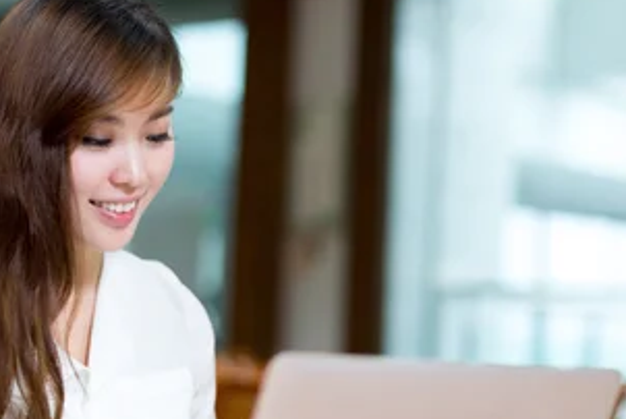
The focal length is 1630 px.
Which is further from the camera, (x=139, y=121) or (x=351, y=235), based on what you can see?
(x=351, y=235)

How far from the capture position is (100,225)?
1723 mm

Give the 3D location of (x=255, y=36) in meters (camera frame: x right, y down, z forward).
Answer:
(-0.28, -0.84, 7.91)

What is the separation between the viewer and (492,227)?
736 centimetres

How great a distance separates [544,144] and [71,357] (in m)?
5.67

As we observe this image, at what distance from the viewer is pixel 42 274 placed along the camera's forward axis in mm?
1656

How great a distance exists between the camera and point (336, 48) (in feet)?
25.7

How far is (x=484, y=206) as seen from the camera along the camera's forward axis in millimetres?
7379

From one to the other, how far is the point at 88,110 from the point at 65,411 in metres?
0.31

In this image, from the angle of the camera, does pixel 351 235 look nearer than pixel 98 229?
No

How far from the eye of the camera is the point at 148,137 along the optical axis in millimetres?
1729

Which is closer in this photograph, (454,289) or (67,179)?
(67,179)

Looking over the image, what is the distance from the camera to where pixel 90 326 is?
1.78 metres

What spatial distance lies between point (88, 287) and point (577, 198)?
216 inches

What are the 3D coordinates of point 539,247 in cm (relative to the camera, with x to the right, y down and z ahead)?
(101, 17, 720)

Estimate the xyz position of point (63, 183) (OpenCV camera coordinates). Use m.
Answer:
(-0.26, -0.03, 1.68)

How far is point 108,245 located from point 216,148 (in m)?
6.73

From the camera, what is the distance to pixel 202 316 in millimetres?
1928

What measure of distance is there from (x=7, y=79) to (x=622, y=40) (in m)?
5.67

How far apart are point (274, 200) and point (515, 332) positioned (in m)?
1.42

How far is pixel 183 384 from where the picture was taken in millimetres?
1819
